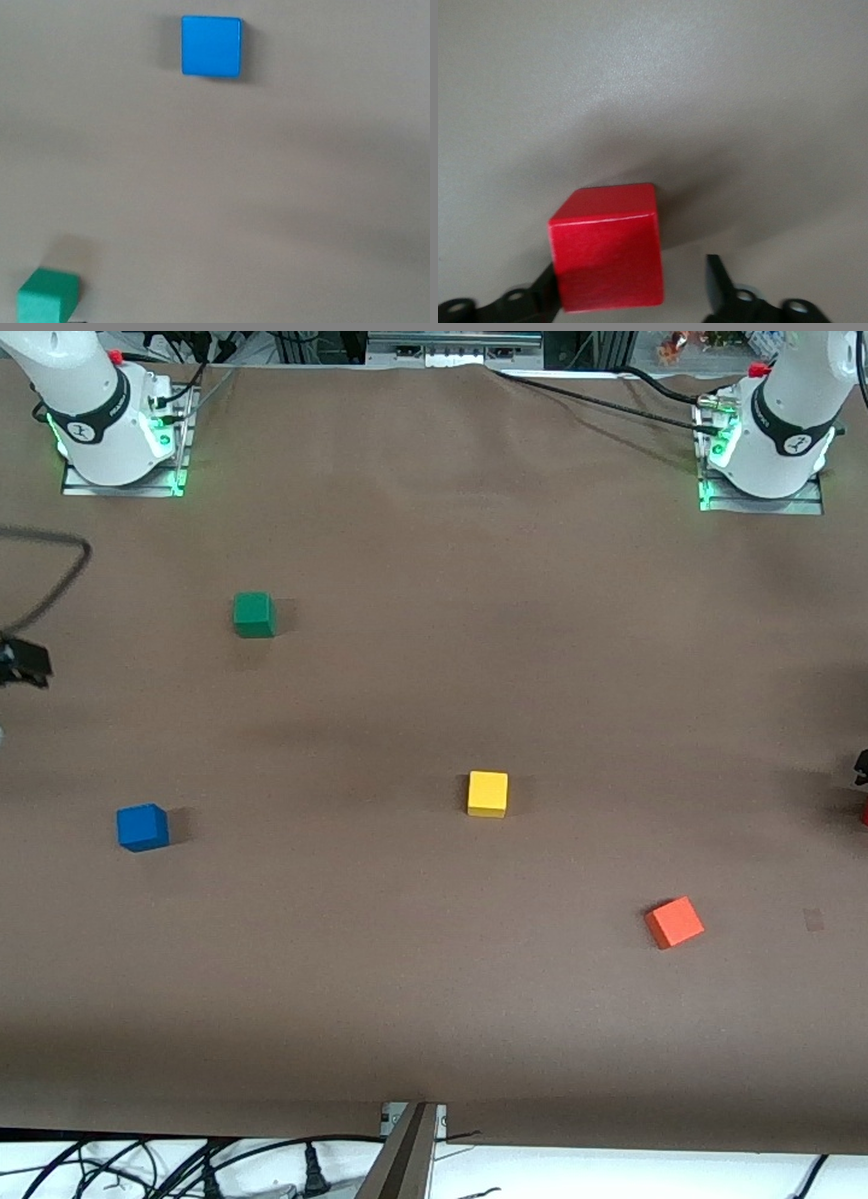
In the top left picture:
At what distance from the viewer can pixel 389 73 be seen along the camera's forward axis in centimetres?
40.4

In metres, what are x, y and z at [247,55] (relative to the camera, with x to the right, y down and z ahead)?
(0.032, -0.101, 0.413)

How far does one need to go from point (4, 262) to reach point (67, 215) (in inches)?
4.13

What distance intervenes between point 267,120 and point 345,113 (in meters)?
0.078

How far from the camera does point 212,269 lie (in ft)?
1.616

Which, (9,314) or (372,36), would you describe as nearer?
(372,36)

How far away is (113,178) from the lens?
0.468 meters

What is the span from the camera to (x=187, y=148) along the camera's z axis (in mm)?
449

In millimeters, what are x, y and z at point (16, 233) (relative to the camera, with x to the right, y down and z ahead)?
(-224, 82, 503)

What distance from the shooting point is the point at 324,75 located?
0.411 m

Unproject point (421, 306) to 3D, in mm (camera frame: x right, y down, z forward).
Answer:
(243, 171, 481)

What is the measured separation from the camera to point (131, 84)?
1.422 ft

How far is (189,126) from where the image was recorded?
44.1cm

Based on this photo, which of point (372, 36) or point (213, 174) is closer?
point (372, 36)

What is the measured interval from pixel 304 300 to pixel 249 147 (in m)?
0.197

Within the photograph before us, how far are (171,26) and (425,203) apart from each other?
0.316 m

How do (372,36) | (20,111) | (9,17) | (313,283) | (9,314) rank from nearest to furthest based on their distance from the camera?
(372,36) → (9,17) → (20,111) → (313,283) → (9,314)

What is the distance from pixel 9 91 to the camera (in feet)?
1.472

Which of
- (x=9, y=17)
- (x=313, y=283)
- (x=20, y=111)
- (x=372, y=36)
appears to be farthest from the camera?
(x=313, y=283)

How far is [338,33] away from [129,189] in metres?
0.265

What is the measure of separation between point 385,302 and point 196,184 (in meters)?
0.260

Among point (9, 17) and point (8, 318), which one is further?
point (8, 318)

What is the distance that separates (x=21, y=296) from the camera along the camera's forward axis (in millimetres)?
484
